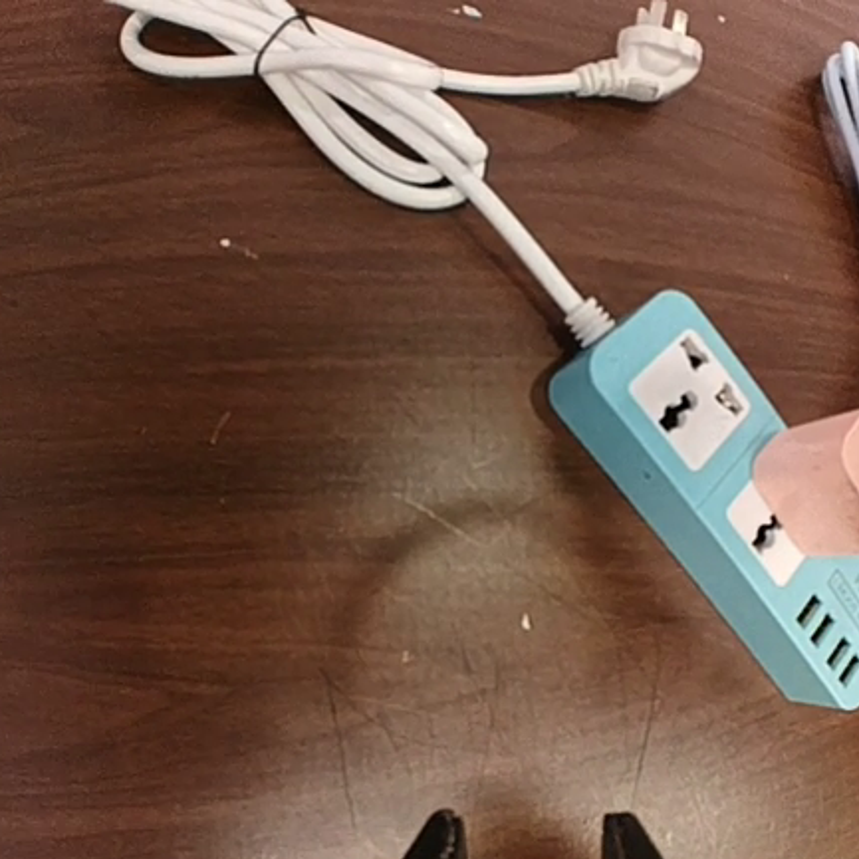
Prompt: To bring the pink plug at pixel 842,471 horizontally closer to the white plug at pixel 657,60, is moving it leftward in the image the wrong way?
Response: no

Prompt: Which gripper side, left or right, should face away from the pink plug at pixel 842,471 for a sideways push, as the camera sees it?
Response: left

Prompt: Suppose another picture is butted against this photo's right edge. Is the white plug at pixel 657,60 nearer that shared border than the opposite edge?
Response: yes

